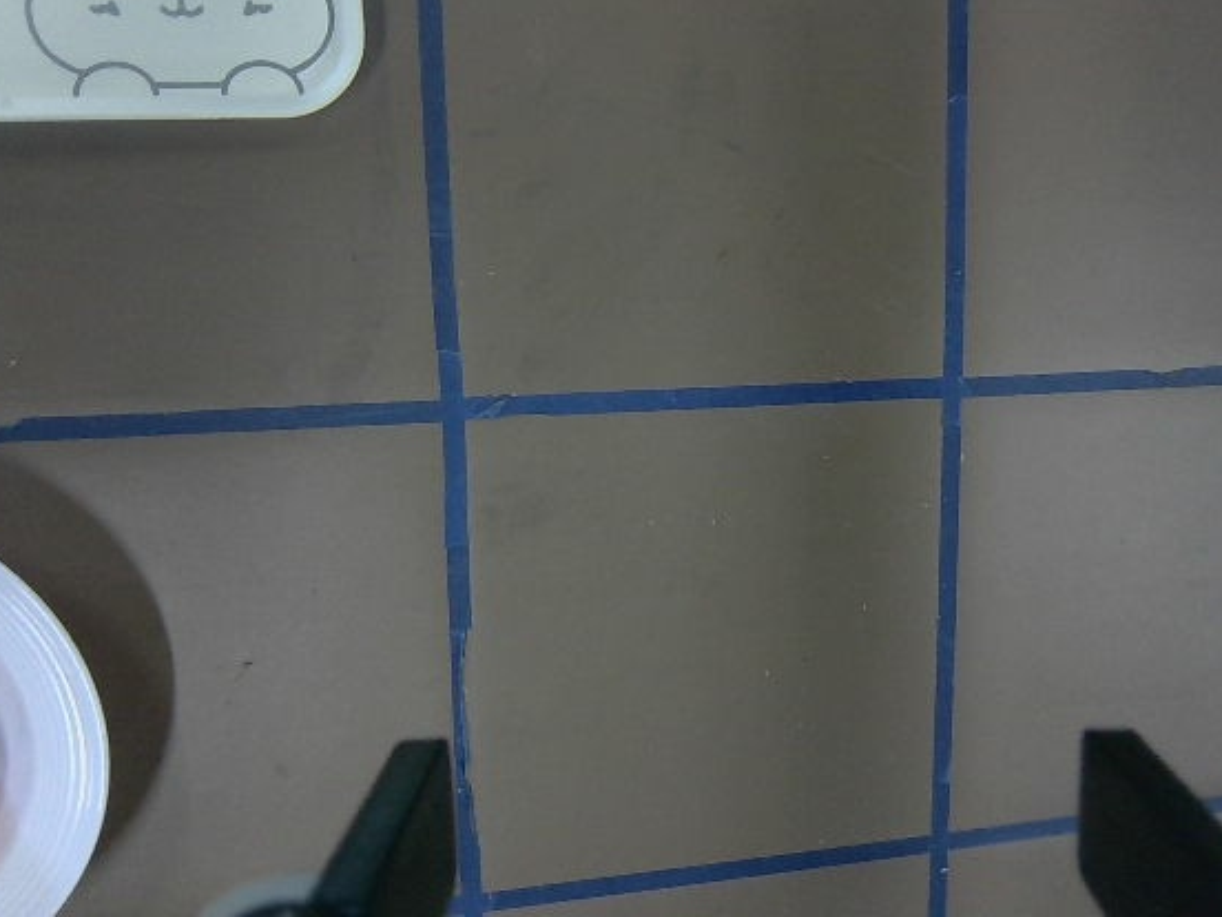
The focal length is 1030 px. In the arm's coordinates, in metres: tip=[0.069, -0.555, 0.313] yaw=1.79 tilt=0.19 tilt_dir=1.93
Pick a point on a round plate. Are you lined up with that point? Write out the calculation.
Round plate: at (36, 712)
Spot straight below the gripper: (580, 456)
Error right in the picture ≈ -0.227 m
Error up in the picture ≈ -0.091 m
Picture right, in the arm's axes = (cos(yaw), sin(yaw)) = (cos(1.79), sin(1.79)) = (-0.217, 0.976)
Picture up, in the arm's axes = (-sin(yaw), cos(yaw)) = (-0.976, -0.217)
Move = error right × picture right + error up × picture up = -0.227 × (-0.217, 0.976) + (-0.091) × (-0.976, -0.217) = (0.138, -0.202) m
Target = tip + move = (0.069, -0.555) + (0.138, -0.202) = (0.207, -0.757) m
Distance to move = √(0.138² + (-0.202)²) = 0.245 m
Lined up (within 0.02 m)? 0.245 ≥ 0.02, so no
